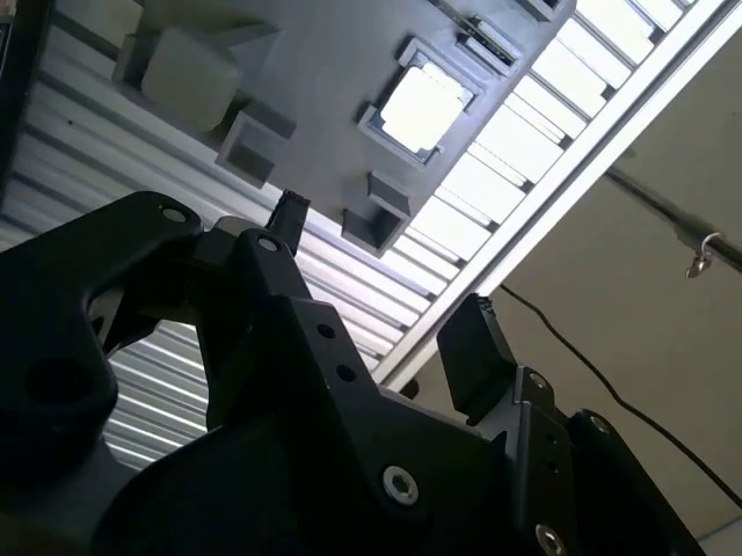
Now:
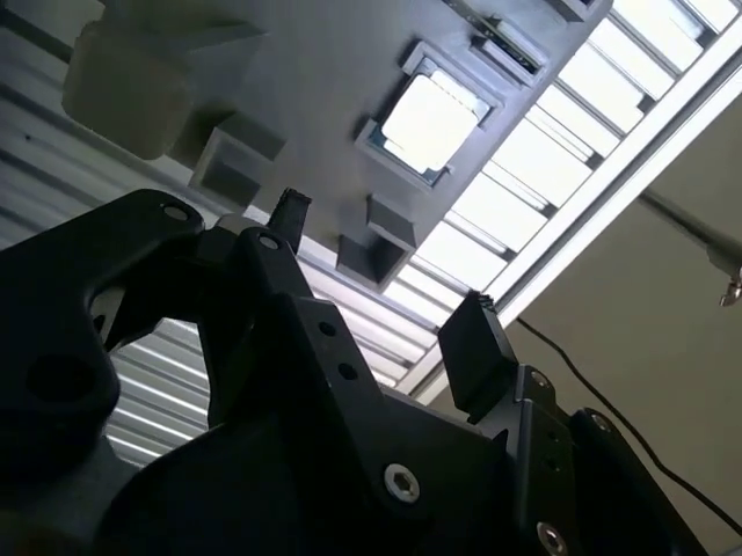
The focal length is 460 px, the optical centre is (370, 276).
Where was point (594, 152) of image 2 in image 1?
[565, 134]
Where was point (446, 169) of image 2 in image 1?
[437, 149]
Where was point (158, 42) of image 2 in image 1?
[212, 39]
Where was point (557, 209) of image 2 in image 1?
[533, 185]
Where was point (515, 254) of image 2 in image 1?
[498, 226]
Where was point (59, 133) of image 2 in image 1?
[98, 119]
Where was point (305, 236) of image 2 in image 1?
[312, 211]
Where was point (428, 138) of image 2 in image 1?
[420, 121]
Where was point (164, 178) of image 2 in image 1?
[189, 159]
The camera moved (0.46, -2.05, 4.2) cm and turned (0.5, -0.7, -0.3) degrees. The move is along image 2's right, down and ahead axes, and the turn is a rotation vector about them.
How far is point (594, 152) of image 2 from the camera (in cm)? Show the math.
In image 1: (565, 134)
Lens distortion: small
With the camera's turn undone = (565, 134) rotated by (-0.5, 0.7, 0.3) degrees = (572, 139)
Parallax in x = 572 - 594 = -22 px
Pixels from centre = 572 - 370 = 202 px
Depth = (focal length × move right - pixels from centre × move ahead) / parallax = (460 × 0.46 - 202 × 4.2) / (-22) = (211.6 - 848.4) / (-22) = -636.8 / (-22) = 28.9 cm
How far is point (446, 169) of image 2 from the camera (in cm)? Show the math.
In image 1: (437, 149)
Lens distortion: small
With the camera's turn undone = (437, 149) rotated by (-0.5, 0.7, 0.3) degrees = (443, 153)
Parallax in y = 153 - 169 = -16 px
Pixels from centre = 153 - 276 = -123 px
Depth = (focal length × move down - pixels from centre × move ahead) / parallax = (460 × (-2.05) - (-123) × 4.2) / (-16) = (-943 - (-516.6)) / (-16) = -426.4 / (-16) = 26.6 cm
